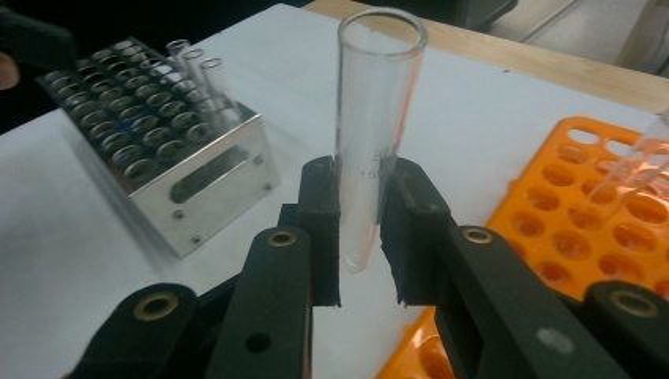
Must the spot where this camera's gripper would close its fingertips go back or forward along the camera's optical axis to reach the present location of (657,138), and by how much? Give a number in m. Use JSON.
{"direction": "forward", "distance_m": 0.028}

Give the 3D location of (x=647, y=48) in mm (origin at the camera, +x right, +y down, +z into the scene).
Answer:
(1107, -498, 1206)

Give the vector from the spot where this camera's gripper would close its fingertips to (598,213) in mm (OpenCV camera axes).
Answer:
(134, 7, 71)

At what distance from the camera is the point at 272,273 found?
0.06 m

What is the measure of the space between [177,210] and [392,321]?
16.1 centimetres

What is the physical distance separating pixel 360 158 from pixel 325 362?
16.3 cm

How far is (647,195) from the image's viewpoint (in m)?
0.19

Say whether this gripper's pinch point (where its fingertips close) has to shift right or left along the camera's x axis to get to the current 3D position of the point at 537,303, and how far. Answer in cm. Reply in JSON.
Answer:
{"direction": "right", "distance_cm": 2.3}

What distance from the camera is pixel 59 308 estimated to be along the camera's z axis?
24.8 centimetres

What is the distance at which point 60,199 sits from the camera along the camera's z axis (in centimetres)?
32.5

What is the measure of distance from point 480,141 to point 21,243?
1.346 ft

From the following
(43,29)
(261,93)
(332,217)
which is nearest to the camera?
(332,217)

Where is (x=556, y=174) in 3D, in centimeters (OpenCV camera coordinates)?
(13.7, -0.9, 21.0)

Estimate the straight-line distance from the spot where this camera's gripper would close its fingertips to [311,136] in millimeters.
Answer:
235

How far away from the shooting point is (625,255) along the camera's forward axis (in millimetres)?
169

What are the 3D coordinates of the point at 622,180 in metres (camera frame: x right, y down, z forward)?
(0.139, -0.004, 0.163)

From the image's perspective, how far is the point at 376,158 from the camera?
0.08 metres

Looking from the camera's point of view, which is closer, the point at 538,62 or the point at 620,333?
the point at 620,333

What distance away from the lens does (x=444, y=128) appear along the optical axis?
32.1cm

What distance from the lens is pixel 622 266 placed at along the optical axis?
0.17 meters

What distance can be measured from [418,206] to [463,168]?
0.747 ft

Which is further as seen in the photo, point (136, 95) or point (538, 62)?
point (538, 62)

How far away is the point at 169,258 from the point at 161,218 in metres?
0.05

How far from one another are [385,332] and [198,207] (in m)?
0.15

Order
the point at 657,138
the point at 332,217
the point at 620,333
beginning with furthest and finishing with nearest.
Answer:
the point at 657,138, the point at 332,217, the point at 620,333

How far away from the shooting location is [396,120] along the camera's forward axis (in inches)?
2.87

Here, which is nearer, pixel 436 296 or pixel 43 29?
pixel 436 296
